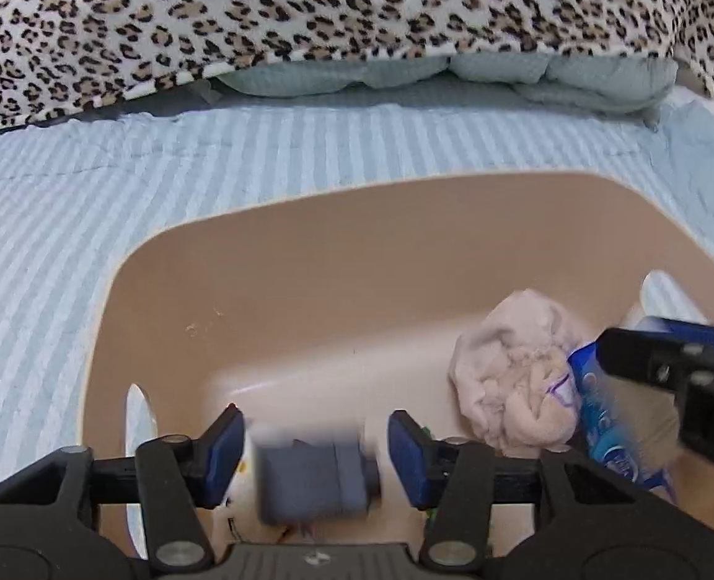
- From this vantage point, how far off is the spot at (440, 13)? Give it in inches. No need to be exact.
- approximately 18 in
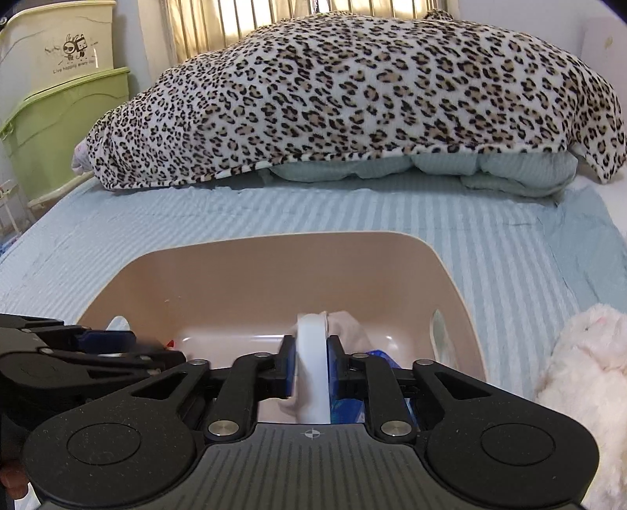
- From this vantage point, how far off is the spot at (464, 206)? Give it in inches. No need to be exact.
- approximately 18 in
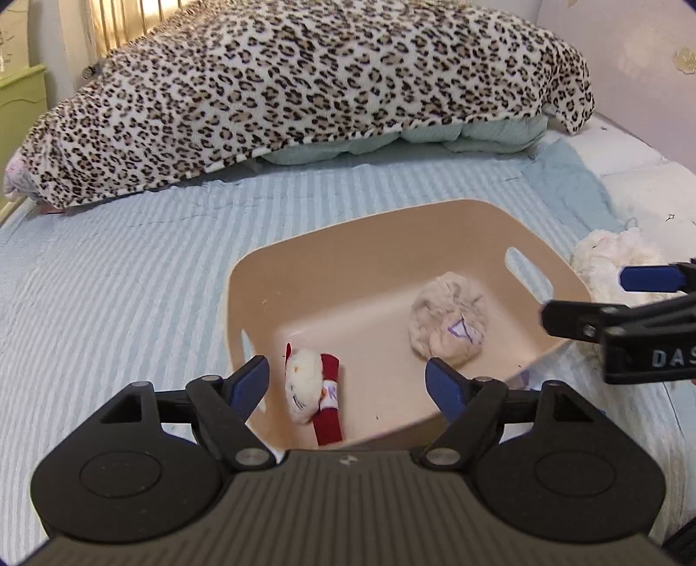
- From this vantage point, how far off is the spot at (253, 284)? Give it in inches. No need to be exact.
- approximately 12 in
